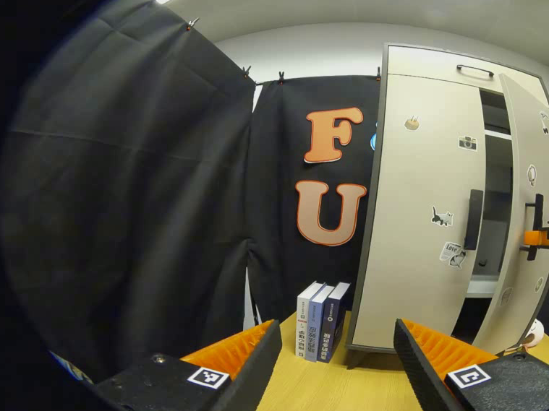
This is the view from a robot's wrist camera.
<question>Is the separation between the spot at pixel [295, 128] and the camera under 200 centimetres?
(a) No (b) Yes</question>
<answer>(b) Yes</answer>
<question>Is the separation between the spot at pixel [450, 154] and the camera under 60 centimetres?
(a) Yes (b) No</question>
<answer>(a) Yes</answer>
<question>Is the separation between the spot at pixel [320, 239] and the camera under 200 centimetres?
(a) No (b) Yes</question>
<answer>(b) Yes</answer>
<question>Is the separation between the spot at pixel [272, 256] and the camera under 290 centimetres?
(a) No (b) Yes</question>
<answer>(b) Yes</answer>
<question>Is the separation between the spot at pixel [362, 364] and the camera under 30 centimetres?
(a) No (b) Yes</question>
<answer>(a) No</answer>
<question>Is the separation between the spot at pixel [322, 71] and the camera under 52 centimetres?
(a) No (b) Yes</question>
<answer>(a) No</answer>
